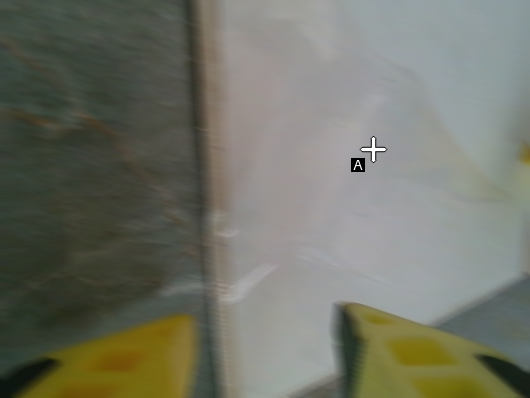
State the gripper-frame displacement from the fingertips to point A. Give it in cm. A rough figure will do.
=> Right 4 cm, up 3 cm, forward 6 cm
